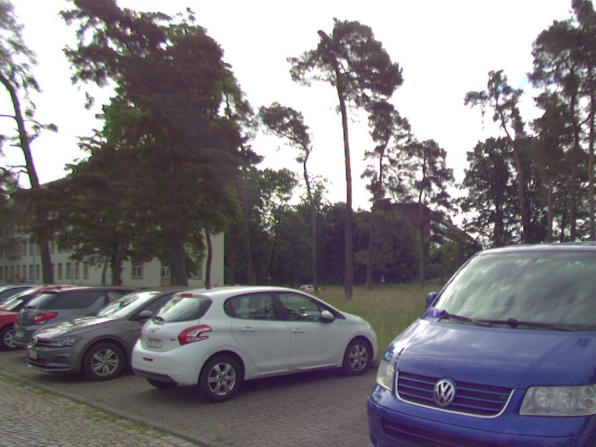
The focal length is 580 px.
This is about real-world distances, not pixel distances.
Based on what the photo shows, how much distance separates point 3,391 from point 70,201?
696 inches

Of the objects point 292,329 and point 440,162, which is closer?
point 292,329

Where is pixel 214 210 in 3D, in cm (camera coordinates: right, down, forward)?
(-526, -78, 3949)

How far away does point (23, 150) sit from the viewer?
39.0 m

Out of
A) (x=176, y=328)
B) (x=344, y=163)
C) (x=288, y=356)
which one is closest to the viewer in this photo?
(x=176, y=328)

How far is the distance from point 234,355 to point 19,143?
3555 cm

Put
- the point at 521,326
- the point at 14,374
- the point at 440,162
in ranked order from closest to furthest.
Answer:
the point at 521,326 → the point at 14,374 → the point at 440,162

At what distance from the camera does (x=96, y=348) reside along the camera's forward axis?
32.0 ft

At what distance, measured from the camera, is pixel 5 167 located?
41.9 metres

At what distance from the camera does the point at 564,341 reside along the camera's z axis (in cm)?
346

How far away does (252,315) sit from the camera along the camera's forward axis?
27.3ft

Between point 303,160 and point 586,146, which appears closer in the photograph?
point 586,146

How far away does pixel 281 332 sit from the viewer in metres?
8.39

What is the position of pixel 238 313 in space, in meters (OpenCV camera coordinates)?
(-0.80, 1.20, 8.17)

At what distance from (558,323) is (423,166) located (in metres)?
59.6

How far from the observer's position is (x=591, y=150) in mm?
42759

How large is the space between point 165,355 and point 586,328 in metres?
5.61

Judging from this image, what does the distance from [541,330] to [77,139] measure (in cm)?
5121

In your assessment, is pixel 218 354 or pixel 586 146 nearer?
pixel 218 354

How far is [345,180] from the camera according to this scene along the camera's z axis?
36212 millimetres

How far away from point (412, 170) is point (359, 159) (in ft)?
20.7

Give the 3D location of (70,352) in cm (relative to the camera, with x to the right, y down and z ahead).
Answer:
(-347, 197, 957)

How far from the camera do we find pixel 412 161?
2692 inches
